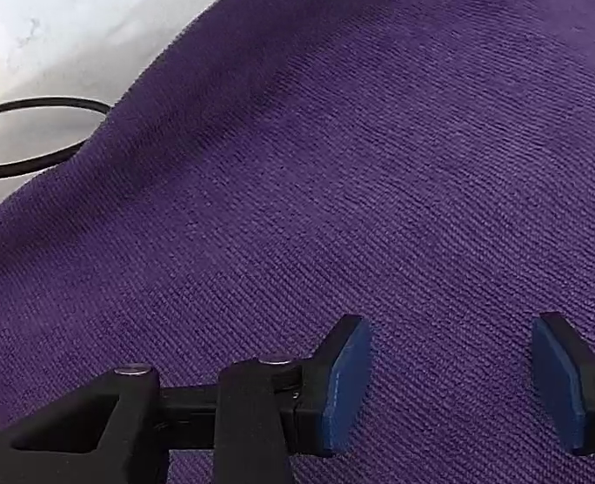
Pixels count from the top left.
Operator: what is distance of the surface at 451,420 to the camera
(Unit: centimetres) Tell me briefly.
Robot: That's 15.1 cm.
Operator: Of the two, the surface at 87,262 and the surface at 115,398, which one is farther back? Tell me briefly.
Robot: My answer is the surface at 87,262.
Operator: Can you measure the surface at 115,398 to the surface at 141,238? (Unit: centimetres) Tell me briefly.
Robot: Just about 12.8 cm.
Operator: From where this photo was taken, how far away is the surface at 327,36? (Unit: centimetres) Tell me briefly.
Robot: I'd say 23.5 cm.
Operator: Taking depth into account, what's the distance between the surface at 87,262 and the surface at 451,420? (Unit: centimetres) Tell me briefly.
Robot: Around 12.2 cm.
